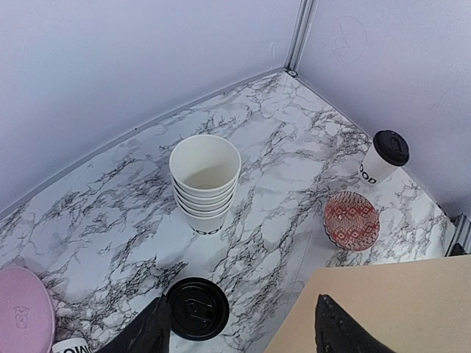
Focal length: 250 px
Operator: How far does the TCP still need to travel forward to reach the level of the red patterned bowl @ (350, 217) (cm)?
Robot: 32.8 cm
Operator: Am I to the right of the red patterned bowl @ (350, 217), meaning I should slide left? True or false?
Robot: False
